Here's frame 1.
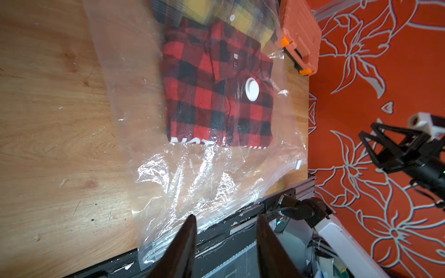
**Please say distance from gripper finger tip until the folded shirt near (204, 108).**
250 mm

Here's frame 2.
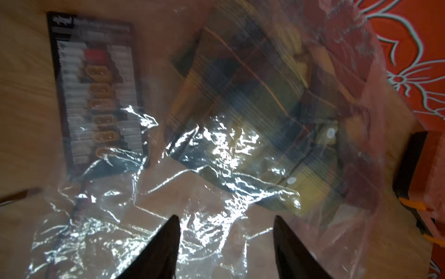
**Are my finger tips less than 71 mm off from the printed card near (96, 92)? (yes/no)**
No

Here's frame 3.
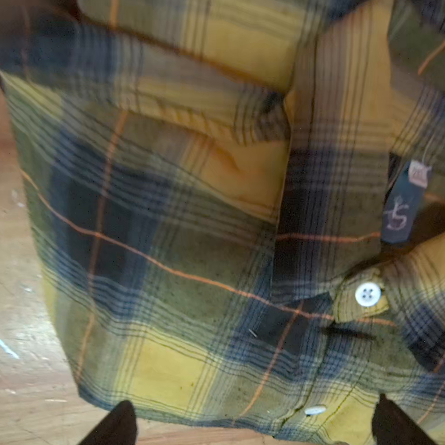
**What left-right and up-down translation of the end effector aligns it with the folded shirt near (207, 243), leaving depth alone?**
Left 25 mm, then up 29 mm

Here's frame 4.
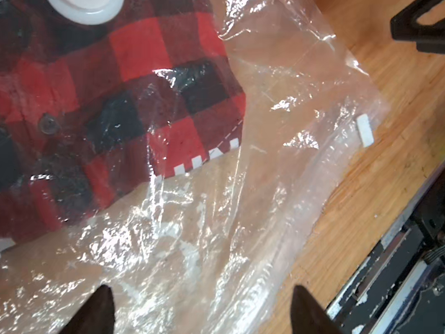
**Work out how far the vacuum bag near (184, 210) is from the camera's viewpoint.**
235 mm

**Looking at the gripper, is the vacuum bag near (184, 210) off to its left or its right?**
Left

